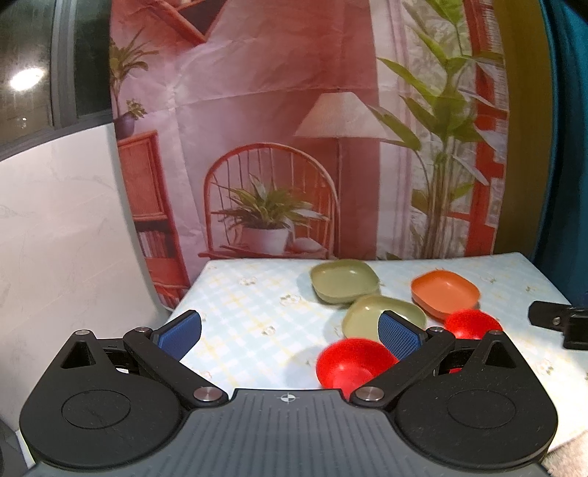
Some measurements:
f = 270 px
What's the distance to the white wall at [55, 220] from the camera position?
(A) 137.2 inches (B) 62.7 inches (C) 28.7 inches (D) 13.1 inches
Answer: C
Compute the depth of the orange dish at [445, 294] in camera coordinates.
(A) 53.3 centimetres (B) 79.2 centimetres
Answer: A
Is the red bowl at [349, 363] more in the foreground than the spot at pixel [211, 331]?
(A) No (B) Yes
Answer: B
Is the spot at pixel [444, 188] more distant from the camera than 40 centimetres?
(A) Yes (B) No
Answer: A
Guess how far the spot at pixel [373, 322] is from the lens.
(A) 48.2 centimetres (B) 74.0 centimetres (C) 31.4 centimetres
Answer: A
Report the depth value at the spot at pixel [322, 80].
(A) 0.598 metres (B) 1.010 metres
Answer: A
